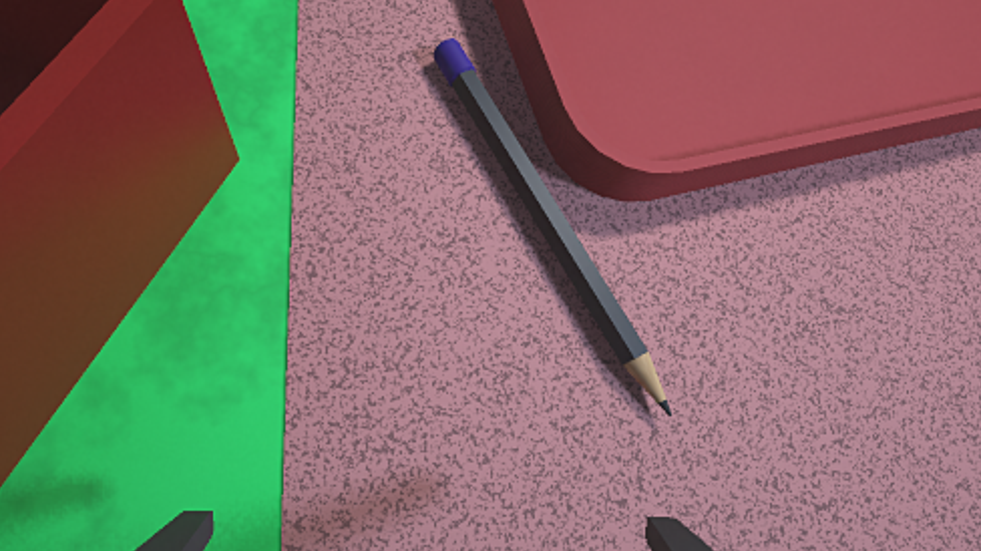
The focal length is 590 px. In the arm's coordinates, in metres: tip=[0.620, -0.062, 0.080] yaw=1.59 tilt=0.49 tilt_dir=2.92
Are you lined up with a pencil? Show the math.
Pencil: at (549, 220)
Spot straight below the gripper: (412, 511)
Gap right in the image ≈ 0.040 m
Gap up in the image ≈ 0.084 m
Image right, in the arm's axes = (cos(yaw), sin(yaw)) = (cos(1.59), sin(1.59)) = (-0.019, 1.000)
Image up, in the arm's axes = (-sin(yaw), cos(yaw)) = (-1.000, -0.019)
Move = gap right × image right + gap up × image up = 0.040 × (-0.019, 1.000) + 0.084 × (-1.000, -0.019) = (-0.085, 0.038) m
New position = tip + move = (0.620, -0.062) + (-0.085, 0.038) = (0.535, -0.024) m
Distance to move = √((-0.085)² + 0.038²) = 0.093 m
Lined up (within 0.02 m)? 0.093 ≥ 0.02, so no
